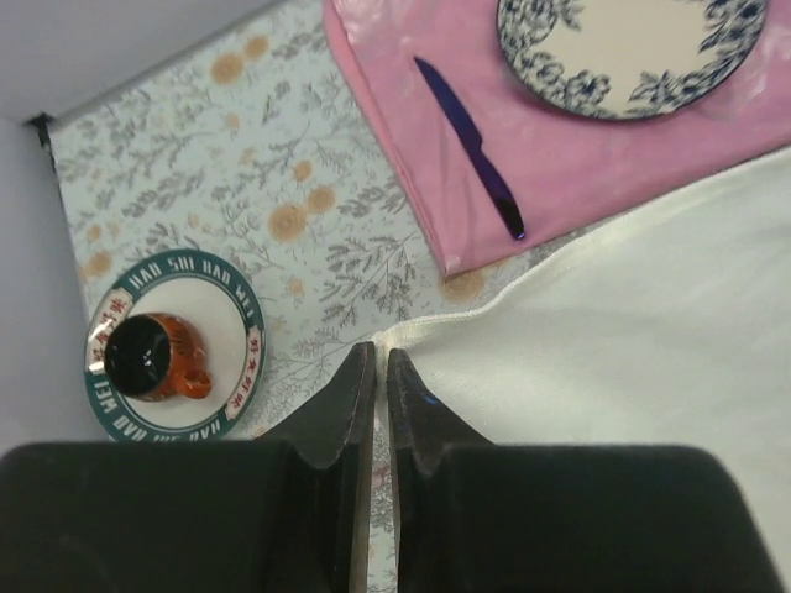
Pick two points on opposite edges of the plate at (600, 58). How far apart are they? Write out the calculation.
True span: about 18.7 cm
Edge pixels: (506, 59), (743, 59)
Apparent span = 743 - 506 = 237 px
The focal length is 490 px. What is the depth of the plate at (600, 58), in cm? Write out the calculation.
Depth = focal length * true span / apparent span = 490 * 18.7 / 237 = 38.7 cm
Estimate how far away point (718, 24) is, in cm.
40.6
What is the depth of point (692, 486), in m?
0.03
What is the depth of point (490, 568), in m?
0.03
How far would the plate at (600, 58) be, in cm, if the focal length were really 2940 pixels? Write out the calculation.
Depth = focal length * true span / apparent span = 2940 * 18.7 / 237 = 232.0 cm
